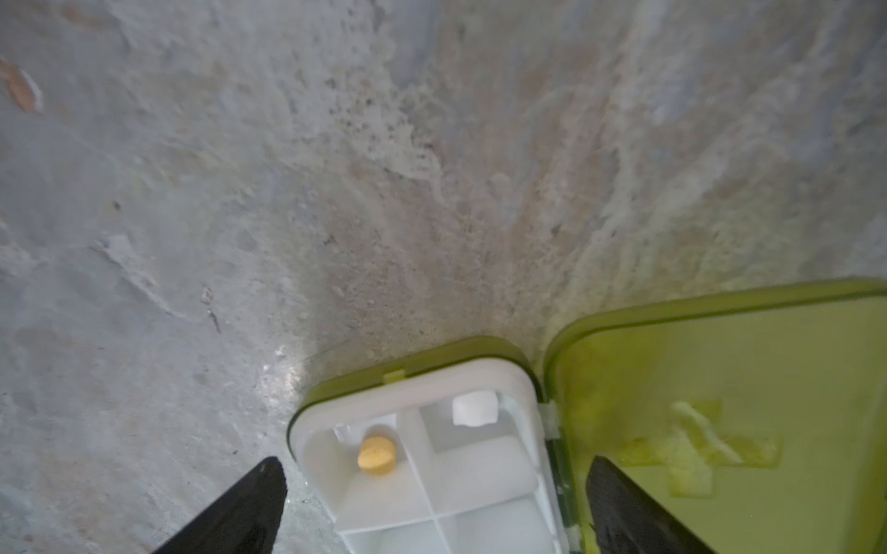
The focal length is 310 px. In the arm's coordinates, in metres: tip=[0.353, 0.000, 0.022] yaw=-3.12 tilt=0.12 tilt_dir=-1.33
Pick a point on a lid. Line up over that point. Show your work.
Lid: at (728, 393)
Spot straight below the gripper: (431, 471)
Error right in the picture ≈ 0.088 m
Error up in the picture ≈ 0.023 m
Picture right, in the arm's axes = (cos(yaw), sin(yaw)) = (cos(-3.12), sin(-3.12)) = (-1.000, -0.022)
Picture up, in the arm's axes = (-sin(yaw), cos(yaw)) = (0.022, -1.000)
Move = error right × picture right + error up × picture up = 0.088 × (-1.000, -0.022) + 0.023 × (0.022, -1.000) = (-0.087, -0.025) m
Goal = tip + move = (0.353, 0.000) + (-0.087, -0.025) = (0.266, -0.025) m
Length of the move = √((-0.087)² + (-0.025)²) = 0.091 m
Lined up before the move (within 0.02 m)? 0.091 ≥ 0.02, so no
